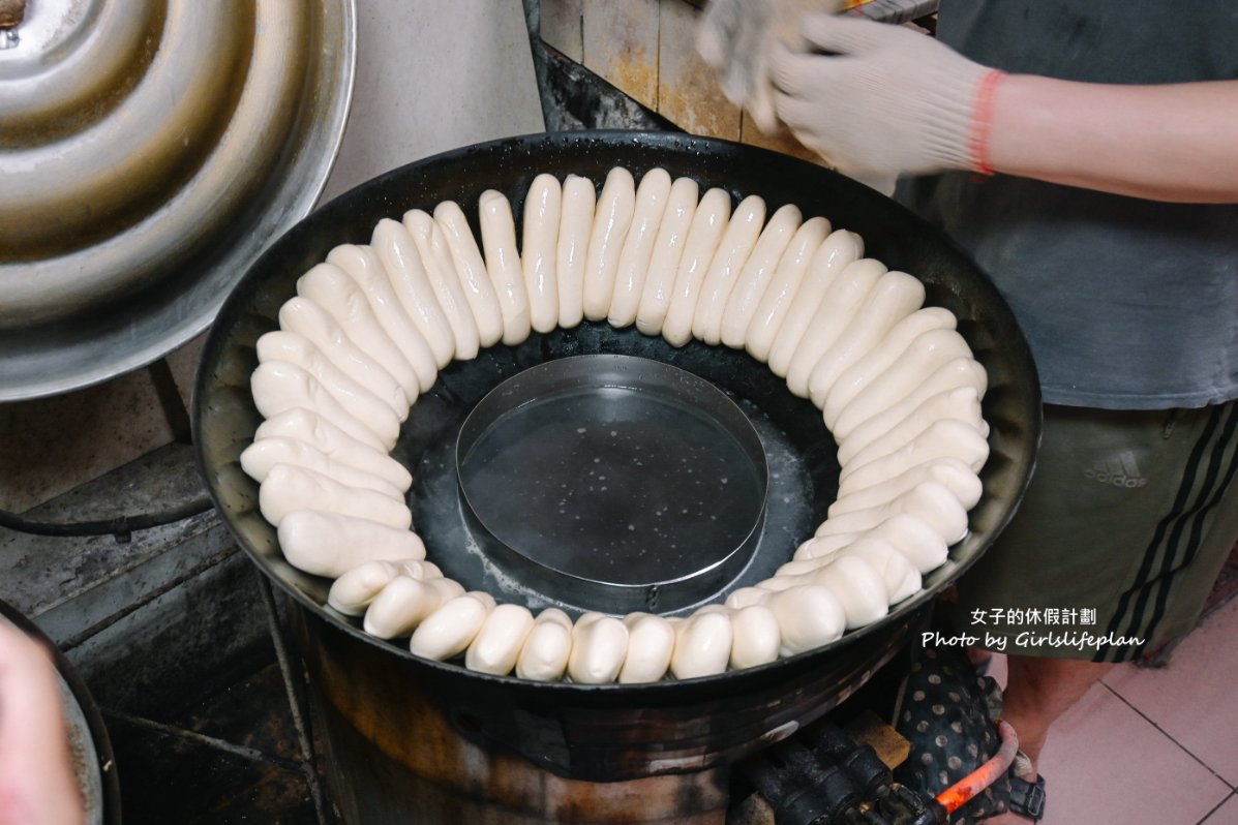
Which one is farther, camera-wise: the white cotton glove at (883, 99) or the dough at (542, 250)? dough
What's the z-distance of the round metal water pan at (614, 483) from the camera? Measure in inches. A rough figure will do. 44
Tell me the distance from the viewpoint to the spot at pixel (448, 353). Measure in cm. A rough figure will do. 118
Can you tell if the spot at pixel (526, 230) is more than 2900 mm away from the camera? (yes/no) No.
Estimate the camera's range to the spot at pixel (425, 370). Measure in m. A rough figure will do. 1.16
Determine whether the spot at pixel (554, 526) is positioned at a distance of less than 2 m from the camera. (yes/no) Yes.
